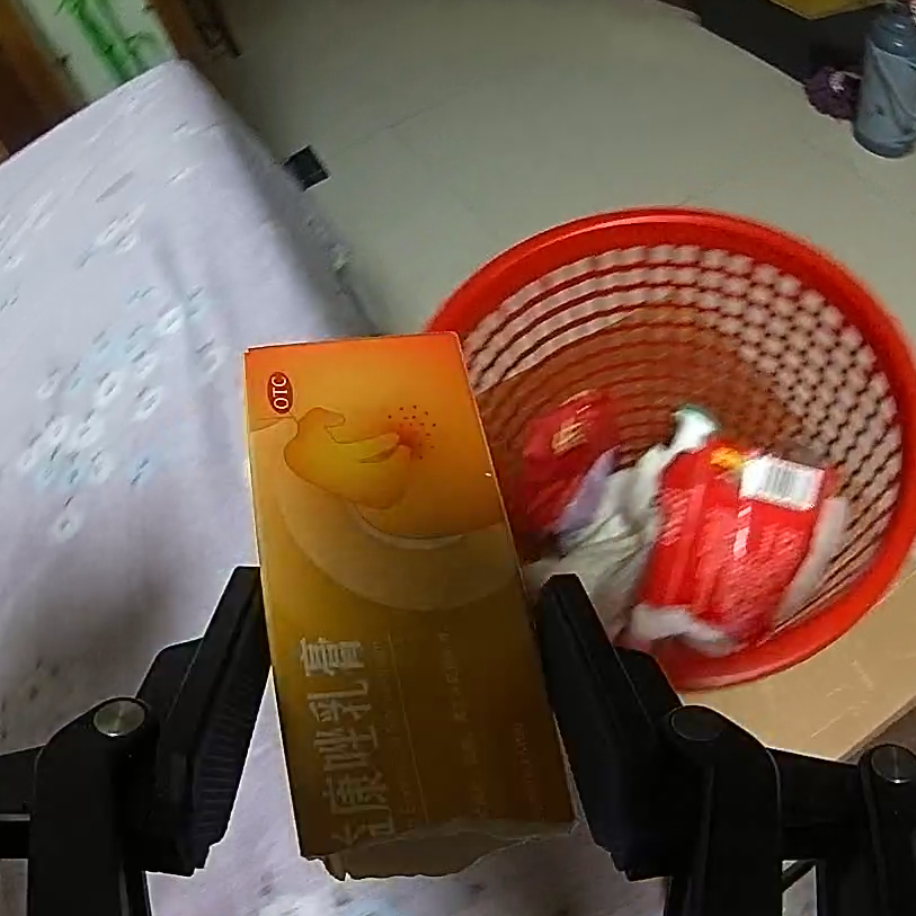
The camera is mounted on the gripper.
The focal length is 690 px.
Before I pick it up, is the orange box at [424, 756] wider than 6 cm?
no
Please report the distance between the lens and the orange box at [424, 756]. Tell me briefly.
Somewhere near 9.6 cm.
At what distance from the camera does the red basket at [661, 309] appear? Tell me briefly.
About 31.8 cm.
